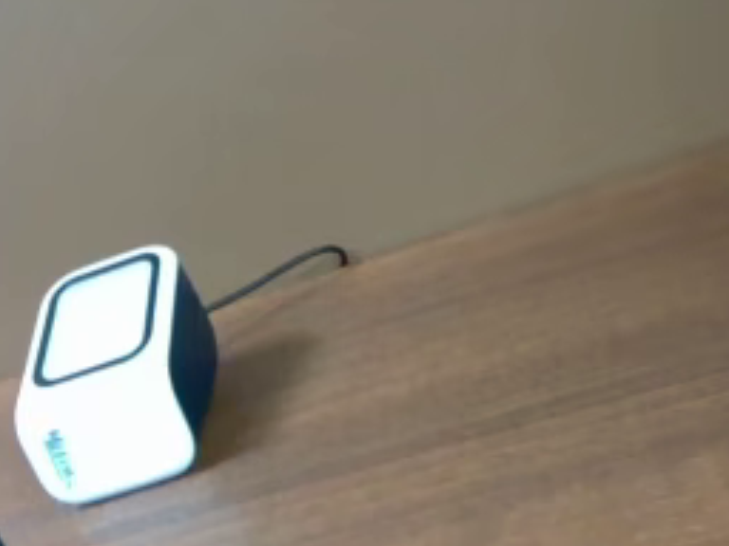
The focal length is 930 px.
Q1. From the camera's point of view, which is nearer: the spot at (x=115, y=450) or the spot at (x=607, y=518)?
A1. the spot at (x=607, y=518)

Q2. Need to know the nearer one: the spot at (x=121, y=416) or the spot at (x=556, y=27).
A2. the spot at (x=121, y=416)

Q3. What distance separates the spot at (x=494, y=351) from the camera? A rough figure will do. Write numbers in words.
A3. forty-eight centimetres

Q4. camera to the spot at (x=704, y=135) distance pls
A rough figure will do. Write numbers in words.
A4. fifty-nine centimetres

Q5. How far from the camera would you say the spot at (x=294, y=336) is? A rough figure will do. Write numbers in words.
A5. fifty-nine centimetres

